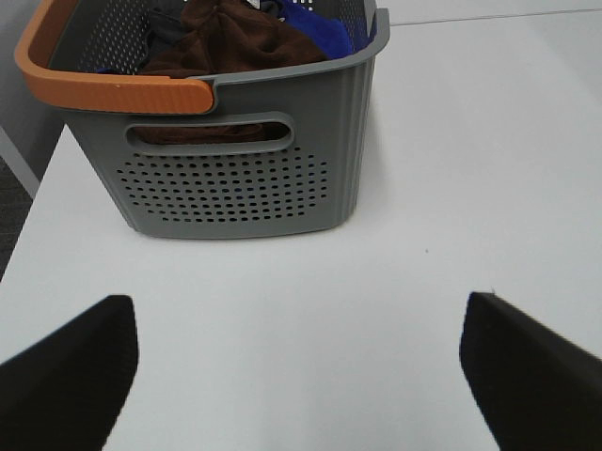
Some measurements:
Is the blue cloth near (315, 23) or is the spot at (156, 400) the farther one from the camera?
the blue cloth near (315, 23)

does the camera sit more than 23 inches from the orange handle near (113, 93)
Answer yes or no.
no

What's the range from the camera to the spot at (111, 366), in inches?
approx. 4.1 inches

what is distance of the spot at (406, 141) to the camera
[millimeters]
approx. 533 millimeters

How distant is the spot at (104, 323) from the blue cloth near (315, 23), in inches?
approx. 21.2 inches

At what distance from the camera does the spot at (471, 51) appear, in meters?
approx. 0.646 meters

